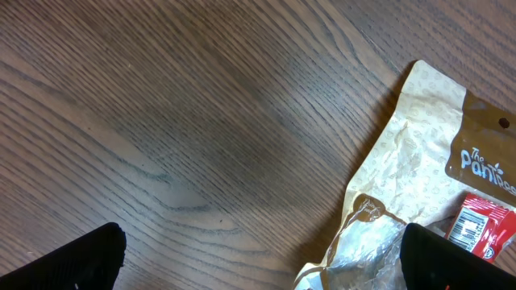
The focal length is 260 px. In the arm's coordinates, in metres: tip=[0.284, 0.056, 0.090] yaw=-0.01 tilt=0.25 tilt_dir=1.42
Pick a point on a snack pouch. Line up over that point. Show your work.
Snack pouch: pixel (441, 156)
Going straight down, the gripper lands at: (252, 163)
Error right in the image ~ 0.122 m
Error up in the image ~ 0.011 m
Image right, in the arm's axes = (cos(yaw), sin(yaw)) = (cos(-0.01), sin(-0.01)) = (1.000, -0.010)
Image up, in the arm's axes = (-sin(yaw), cos(yaw)) = (0.010, 1.000)
Move = error right * image right + error up * image up = 0.122 * (1.000, -0.010) + 0.011 * (0.010, 1.000) = (0.122, 0.010) m
New position = tip + move = (0.284, 0.056) + (0.122, 0.010) = (0.406, 0.066) m
Distance to move = sqrt(0.122**2 + 0.010**2) = 0.122 m
Lined up before the move (within 0.02 m)? 0.122 >= 0.02, so no
